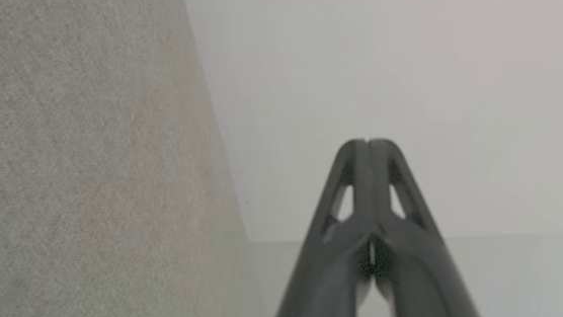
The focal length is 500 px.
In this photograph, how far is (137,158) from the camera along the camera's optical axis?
326 mm

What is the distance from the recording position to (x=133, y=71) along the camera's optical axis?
32.1 centimetres

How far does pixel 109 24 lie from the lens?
29.4 centimetres

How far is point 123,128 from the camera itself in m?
0.31

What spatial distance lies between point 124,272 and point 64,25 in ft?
0.47

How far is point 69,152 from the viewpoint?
0.851ft

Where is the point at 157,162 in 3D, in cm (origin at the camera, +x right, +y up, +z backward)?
(-8.2, -0.1, -35.6)

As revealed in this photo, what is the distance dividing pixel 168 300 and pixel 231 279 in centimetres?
17.2

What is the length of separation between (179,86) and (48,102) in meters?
0.16

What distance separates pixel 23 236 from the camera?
231mm

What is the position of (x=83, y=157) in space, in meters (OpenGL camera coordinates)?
(-0.098, 0.002, -0.271)

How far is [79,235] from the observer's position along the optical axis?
269mm

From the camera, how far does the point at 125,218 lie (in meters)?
0.31

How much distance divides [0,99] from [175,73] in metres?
0.19

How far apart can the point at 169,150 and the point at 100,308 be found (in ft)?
0.40

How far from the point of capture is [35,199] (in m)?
0.24

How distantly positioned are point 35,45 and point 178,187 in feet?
0.59

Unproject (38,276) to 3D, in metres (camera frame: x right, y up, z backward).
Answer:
(-0.102, -0.049, -0.242)
